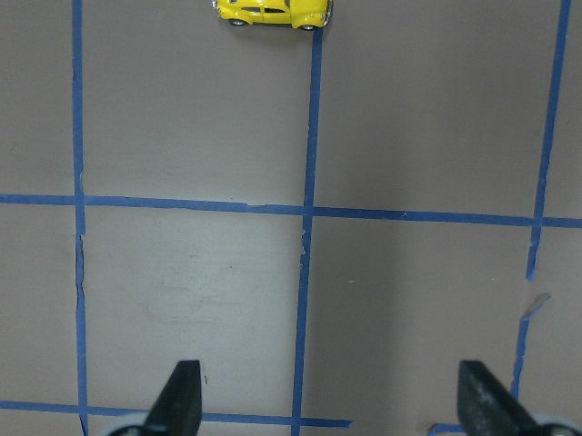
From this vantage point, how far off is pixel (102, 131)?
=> The depth is 43.1 cm.
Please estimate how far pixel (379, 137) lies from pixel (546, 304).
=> They're about 25.6 cm apart.
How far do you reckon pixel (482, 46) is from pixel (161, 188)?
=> Approximately 35.5 cm.
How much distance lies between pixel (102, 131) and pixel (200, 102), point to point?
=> 10.6 cm or so.
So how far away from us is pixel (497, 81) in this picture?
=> The depth is 42.1 cm.
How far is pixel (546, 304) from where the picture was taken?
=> Its depth is about 45.3 cm.
